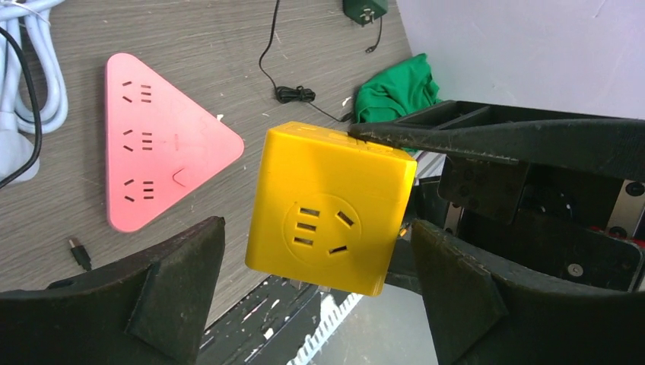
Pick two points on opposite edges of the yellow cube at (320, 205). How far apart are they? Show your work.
Actual span ≈ 5.6 cm
Opposite edges: (257, 191), (400, 224)
Span in the image = √((400 - 257)² + (224 - 191)²) = 147 px
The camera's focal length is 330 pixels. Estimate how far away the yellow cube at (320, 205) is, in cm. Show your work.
Distance from the camera = focal length · actual span / span in the image = 330 · 5.6 / 147 = 12.6 cm
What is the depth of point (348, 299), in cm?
48.5
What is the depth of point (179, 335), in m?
0.102
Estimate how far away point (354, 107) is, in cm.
54.6
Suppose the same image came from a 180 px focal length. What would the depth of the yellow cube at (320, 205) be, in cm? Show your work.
Distance from the camera = focal length · actual span / span in the image = 180 · 5.6 / 147 = 6.9 cm
